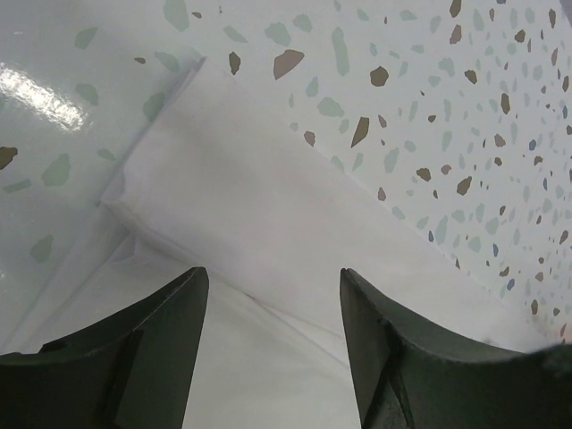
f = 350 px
300 mm — is the spot at x=283, y=379 closer than that to the camera?
Yes.
What's the additional depth of the spot at x=313, y=311 compared with the spot at x=185, y=189? I need it in mm. Roughly is fine.
55 mm.
which of the spot at x=38, y=116 and the spot at x=461, y=275 does the camera see from farther away
The spot at x=461, y=275.
Is the camera closer to the spot at x=90, y=145 than to the spot at x=489, y=231?
Yes.
